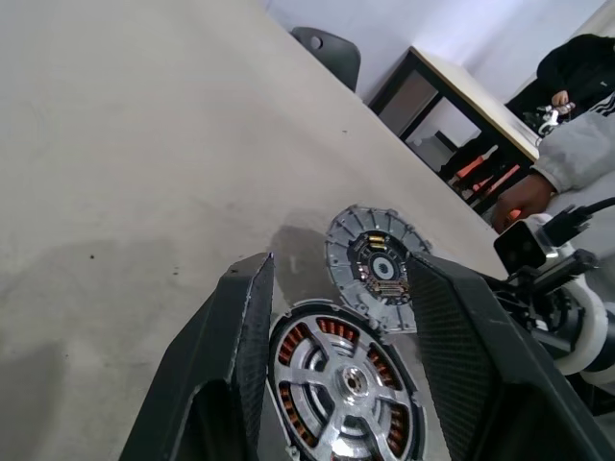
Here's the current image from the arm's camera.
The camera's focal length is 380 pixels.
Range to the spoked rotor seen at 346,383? Approximately 0.17 m.
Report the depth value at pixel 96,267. Approximately 0.18 m.
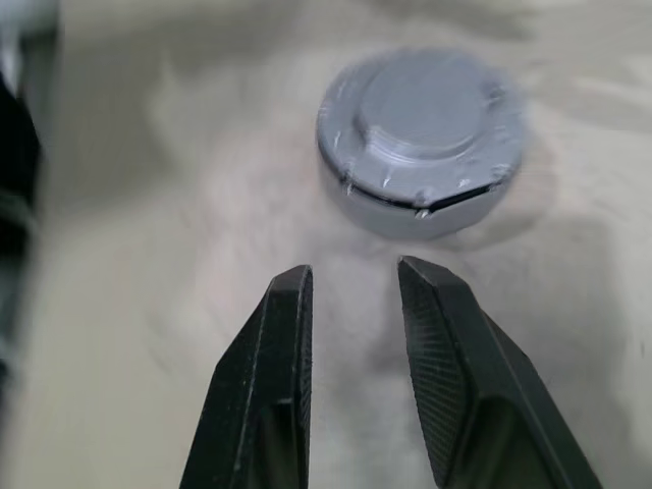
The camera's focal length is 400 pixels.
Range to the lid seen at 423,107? Approximately 0.15 m.
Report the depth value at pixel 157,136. Approximately 0.21 m.
